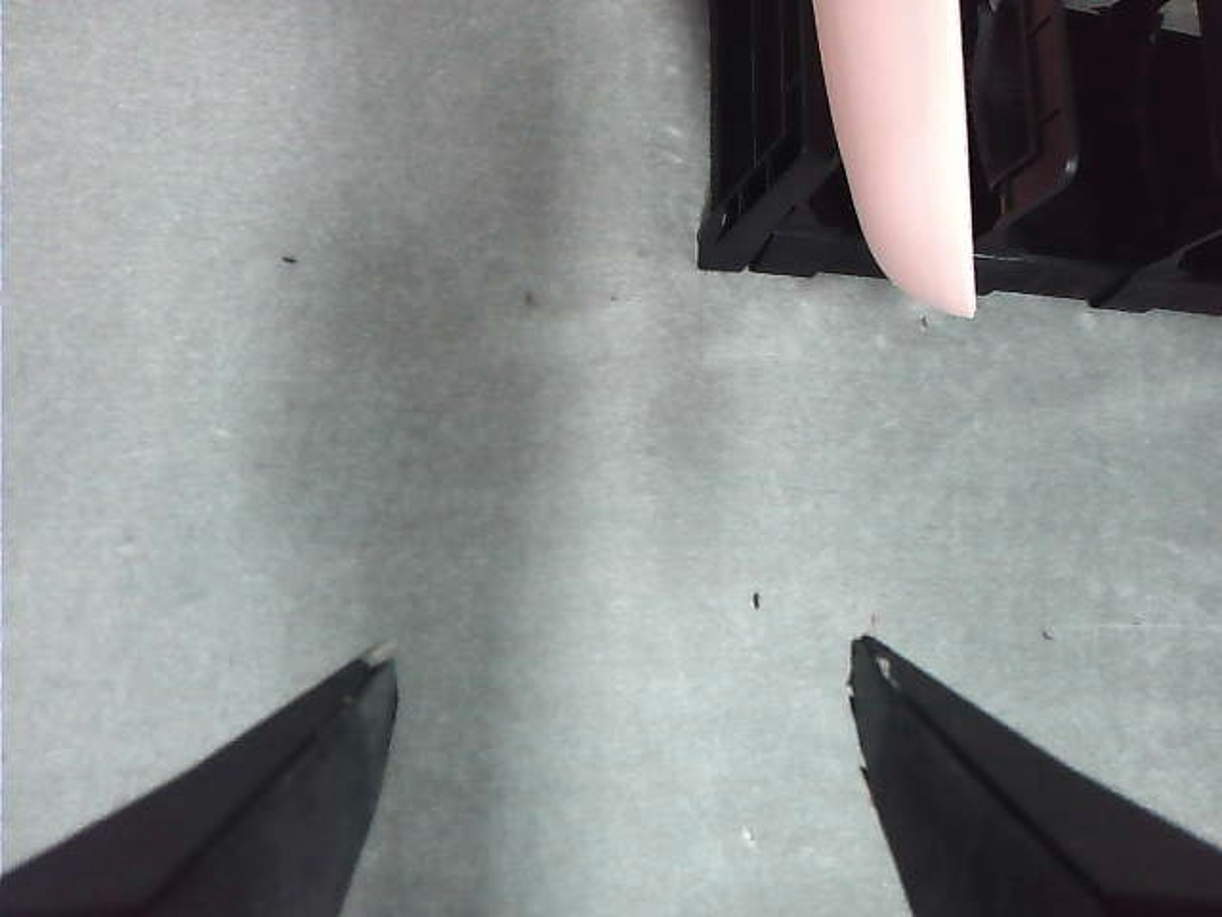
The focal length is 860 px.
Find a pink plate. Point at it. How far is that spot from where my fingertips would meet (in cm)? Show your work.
Where the fingertips would meet: pixel (632, 668), depth: about 12.3 cm
Pink plate: pixel (894, 134), depth: about 19.0 cm
Forward = object depth - fingertip depth = 19.0 - 12.3 = 6.7 cm
Right of the fingertips: about 5.8 cm
Down from the fingertips: about -10.0 cm
Straight-line distance = sqrt(forward^2 + right^2 + down^2) = sqrt(6.7^2 + 5.8^2 + (-10.0)^2) = 13.4 cm
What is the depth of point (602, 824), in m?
0.260
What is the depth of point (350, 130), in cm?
27.9
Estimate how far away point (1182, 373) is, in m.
0.343
